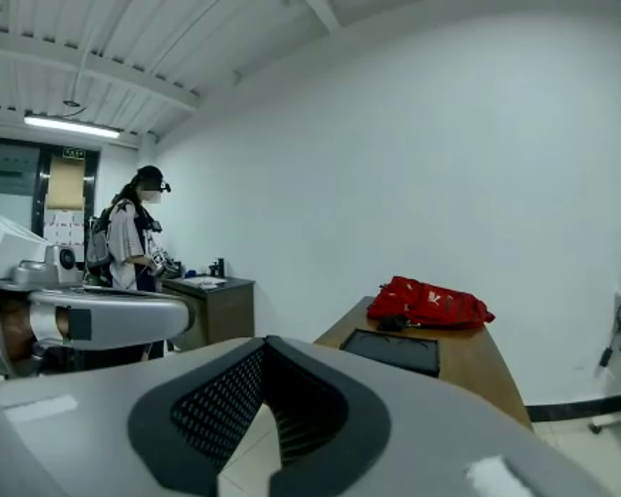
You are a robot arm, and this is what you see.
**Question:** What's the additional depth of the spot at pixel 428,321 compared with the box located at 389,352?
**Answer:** Around 28.7 cm, I think.

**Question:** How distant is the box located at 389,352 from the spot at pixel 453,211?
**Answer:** 88.9 cm or so.

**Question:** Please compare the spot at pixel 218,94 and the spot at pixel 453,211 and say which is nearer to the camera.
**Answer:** The spot at pixel 453,211, it seems.

